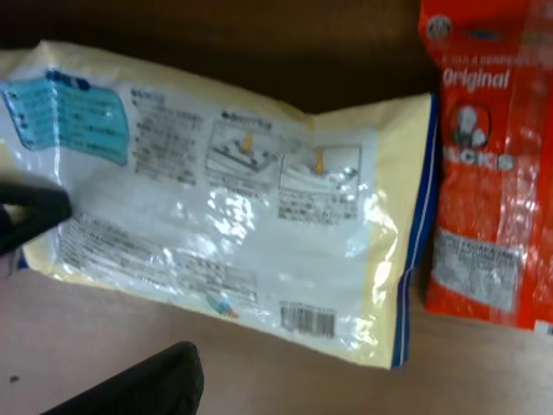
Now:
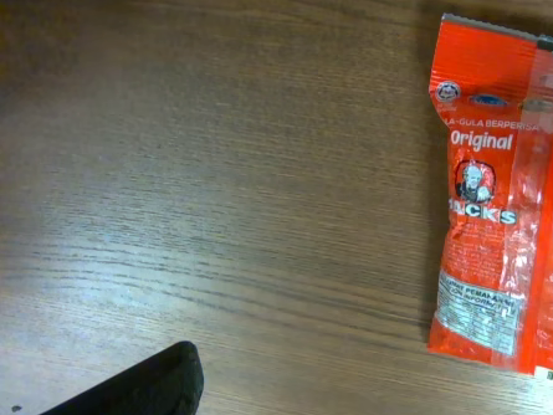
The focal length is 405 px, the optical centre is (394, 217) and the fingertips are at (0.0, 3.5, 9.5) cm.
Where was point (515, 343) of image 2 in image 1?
[514, 298]
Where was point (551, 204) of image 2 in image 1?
[551, 146]
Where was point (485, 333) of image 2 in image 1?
[483, 289]
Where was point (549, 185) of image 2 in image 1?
[549, 125]
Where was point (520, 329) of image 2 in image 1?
[519, 283]
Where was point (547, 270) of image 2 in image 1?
[547, 218]
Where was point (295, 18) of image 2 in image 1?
out of view
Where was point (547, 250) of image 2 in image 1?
[547, 197]
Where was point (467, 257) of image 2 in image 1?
[463, 209]
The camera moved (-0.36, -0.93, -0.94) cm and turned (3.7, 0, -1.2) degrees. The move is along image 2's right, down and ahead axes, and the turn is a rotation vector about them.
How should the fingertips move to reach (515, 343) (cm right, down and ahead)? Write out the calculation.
In image 1: (514, 298)
Lens distortion: small
Without the rotation = (514, 298) rotated by (-3.7, 0, 1.2) degrees = (514, 328)
Shift in y = 328 - 343 = -15 px
Pixels from centre = 328 - 217 = 111 px
Depth = (focal length * move down - pixels from centre * move ahead) / shift = (405 * (-0.93) - 111 * (-0.94)) / (-15) = (-376.65 - (-104.34)) / (-15) = -272.31 / (-15) = 18.2 cm
Right of the camera = (x - centre x) * depth / focal length = (515 - 394) * 18.2 / 405 = 5.4 cm
Down from the camera = (y - centre y) * depth / focal length = (343 - 217) * 18.2 / 405 = 5.7 cm
From the fingertips = (right, down, depth) - fingertips = (5.4, 5.7, 18.2) - (0.0, 3.5, 9.5) = (5.4, 2.2, 8.7) cm
Between the fingers? no
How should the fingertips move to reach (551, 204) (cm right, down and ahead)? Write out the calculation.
In image 1: (551, 146)
Lens distortion: small
Without the rotation = (551, 146) rotated by (-3.7, 0, 1.2) degrees = (551, 176)
Shift in y = 176 - 204 = -28 px
Pixels from centre = 176 - 217 = -41 px
Depth = (focal length * move down - pixels from centre * move ahead) / shift = (405 * (-0.93) - (-41) * (-0.94)) / (-28) = (-376.65 - 38.54) / (-28) = -415.19 / (-28) = 14.8 cm
Right of the camera = (x - centre x) * depth / focal length = (551 - 394) * 14.8 / 405 = 5.7 cm
Down from the camera = (y - centre y) * depth / focal length = (204 - 217) * 14.8 / 405 = -0.5 cm
From the fingertips = (right, down, depth) - fingertips = (5.7, -0.5, 14.8) - (0.0, 3.5, 9.5) = (5.7, -4.0, 5.3) cm
Between the fingers? no
